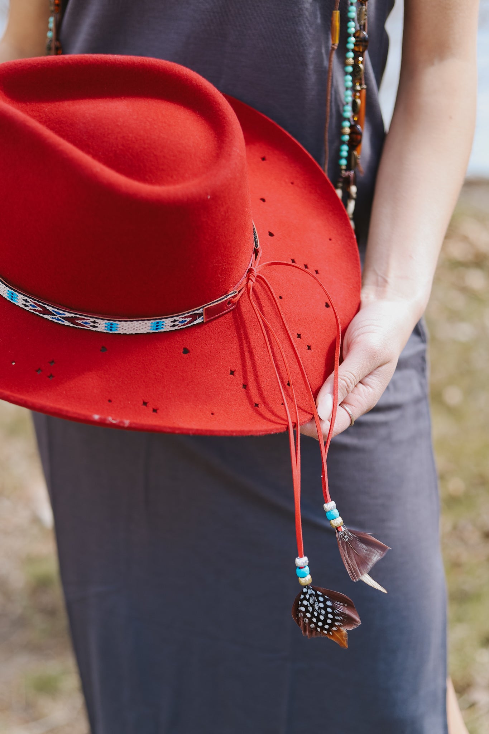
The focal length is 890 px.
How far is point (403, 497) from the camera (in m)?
0.781
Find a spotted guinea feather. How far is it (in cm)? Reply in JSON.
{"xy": [325, 614], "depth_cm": 61.7}
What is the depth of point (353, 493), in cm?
76.5
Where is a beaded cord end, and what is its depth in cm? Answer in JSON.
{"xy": [356, 549], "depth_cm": 62.8}
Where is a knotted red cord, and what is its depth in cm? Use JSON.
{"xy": [290, 424], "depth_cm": 62.1}
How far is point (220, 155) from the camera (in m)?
0.596
